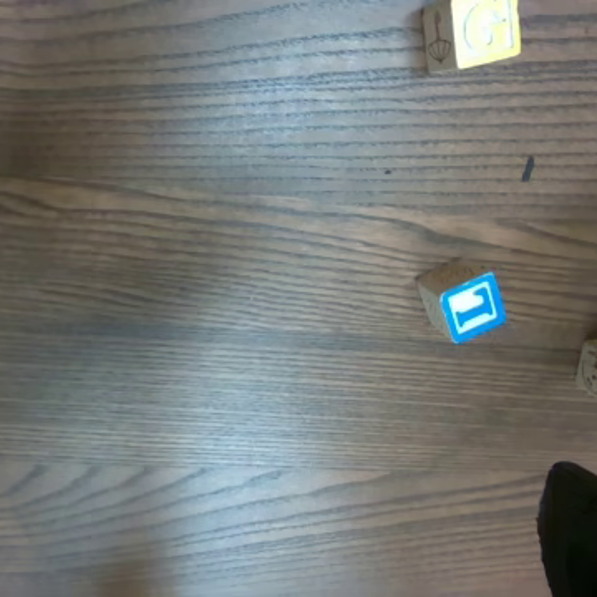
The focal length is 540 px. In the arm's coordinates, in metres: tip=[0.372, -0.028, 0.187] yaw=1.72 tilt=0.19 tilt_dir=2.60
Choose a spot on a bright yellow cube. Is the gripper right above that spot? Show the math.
Bright yellow cube: pixel (470, 32)
Where the gripper would land: (204, 250)
Gap right in the picture: about 0.116 m
Gap up in the picture: about 0.103 m
Picture right, in the arm's axes = (cos(yaw), sin(yaw)) = (cos(1.72), sin(1.72)) = (-0.149, 0.989)
Picture up, in the arm's axes = (-sin(yaw), cos(yaw)) = (-0.989, -0.149)
Move = gap right * picture right + gap up * picture up = 0.116 * (-0.149, 0.989) + 0.103 * (-0.989, -0.149) = (-0.119, 0.099) m
New position = tip + move = (0.372, -0.028) + (-0.119, 0.099) = (0.253, 0.071) m
Distance to move = sqrt((-0.119)^2 + 0.099^2) = 0.155 m
Lined up (within 0.02 m)? 0.155 >= 0.02, so no
